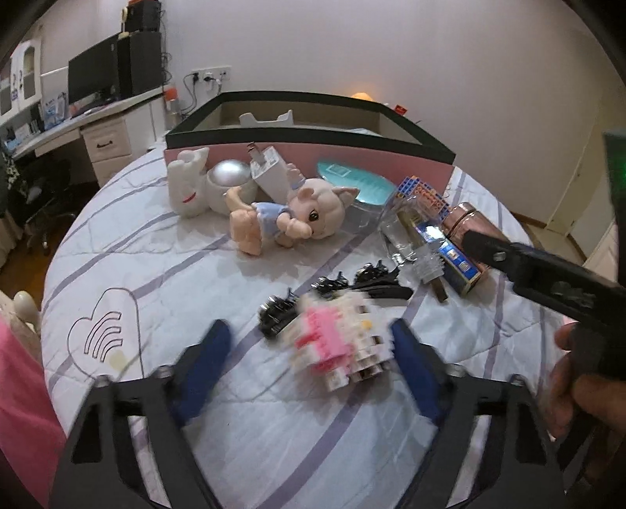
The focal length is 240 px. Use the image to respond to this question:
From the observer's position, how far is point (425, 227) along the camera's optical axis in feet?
0.531

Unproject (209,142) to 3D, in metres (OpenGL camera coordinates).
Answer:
(-0.081, 0.096, -0.172)

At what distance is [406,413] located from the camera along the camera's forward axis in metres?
0.091

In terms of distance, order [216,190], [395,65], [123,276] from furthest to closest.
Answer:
[395,65]
[216,190]
[123,276]

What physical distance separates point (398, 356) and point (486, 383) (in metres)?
0.044

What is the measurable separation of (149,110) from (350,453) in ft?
4.656

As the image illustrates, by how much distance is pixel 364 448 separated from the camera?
0.080 metres

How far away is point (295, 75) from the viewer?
1073 mm

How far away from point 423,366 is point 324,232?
10.3 centimetres

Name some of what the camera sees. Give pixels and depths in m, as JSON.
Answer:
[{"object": "bed", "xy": [164, 251], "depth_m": 0.146}, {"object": "pink-and-white brick toy", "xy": [340, 345], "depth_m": 0.092}]

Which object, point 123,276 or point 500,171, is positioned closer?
point 123,276

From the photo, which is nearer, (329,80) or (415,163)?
(415,163)

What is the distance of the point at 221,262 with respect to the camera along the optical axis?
0.479 feet

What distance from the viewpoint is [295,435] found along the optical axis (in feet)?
0.270

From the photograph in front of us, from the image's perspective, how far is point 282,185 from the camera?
163mm

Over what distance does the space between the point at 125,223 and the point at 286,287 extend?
152 mm

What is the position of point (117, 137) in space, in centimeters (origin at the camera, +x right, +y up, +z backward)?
(-87.1, 55.1, -73.9)

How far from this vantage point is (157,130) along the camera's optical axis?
1.001m
